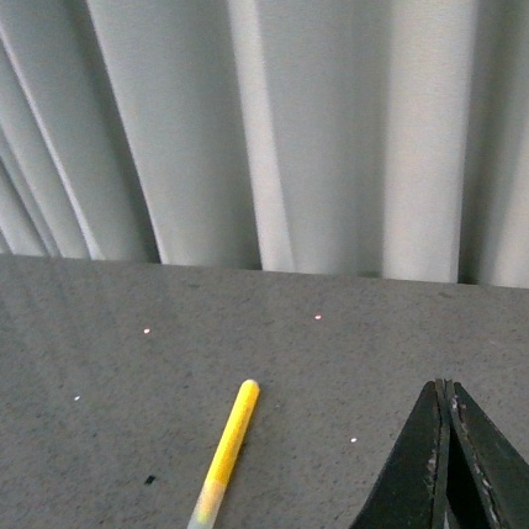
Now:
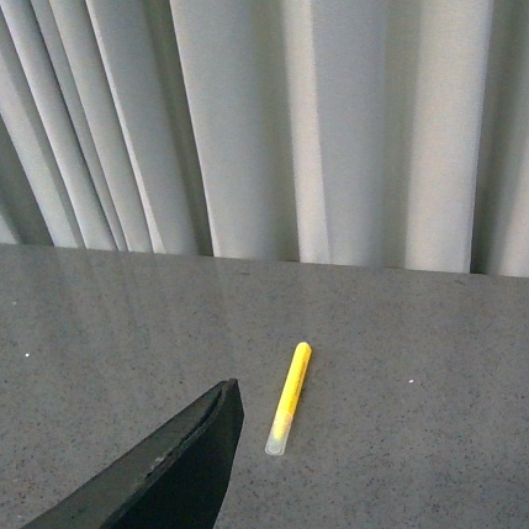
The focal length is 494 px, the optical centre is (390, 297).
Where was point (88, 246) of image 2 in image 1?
[14, 251]
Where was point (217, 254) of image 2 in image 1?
[165, 260]
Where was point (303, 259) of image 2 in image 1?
[265, 266]
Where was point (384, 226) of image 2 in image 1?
[357, 228]
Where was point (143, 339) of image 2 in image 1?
[58, 374]
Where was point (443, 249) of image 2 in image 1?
[426, 256]
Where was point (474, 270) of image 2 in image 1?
[462, 278]
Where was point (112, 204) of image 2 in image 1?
[37, 204]
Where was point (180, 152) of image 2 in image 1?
[115, 142]
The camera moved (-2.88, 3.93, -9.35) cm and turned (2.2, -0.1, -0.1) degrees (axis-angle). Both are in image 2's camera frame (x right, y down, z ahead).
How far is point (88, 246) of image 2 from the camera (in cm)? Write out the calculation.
In image 1: (14, 251)
Lens distortion: too large to triangulate
Estimated depth ≈ 69.2 cm
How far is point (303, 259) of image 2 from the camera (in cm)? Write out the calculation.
In image 1: (265, 266)
Lens distortion: small
Corrected for the turn = (265, 266) rotated by (-2.2, 0.1, 0.1) degrees = (266, 285)
Shift in x = 266 - 303 = -37 px
Pixels from centre = 266 - 390 = -124 px
Depth = (focal length · move right - pixels from centre · move ahead) / shift = (494 · (-2.88) - (-124) · (-9.35)) / (-37) = (-1422.72 - 1159.4) / (-37) = -2582.12 / (-37) = 69.8 cm
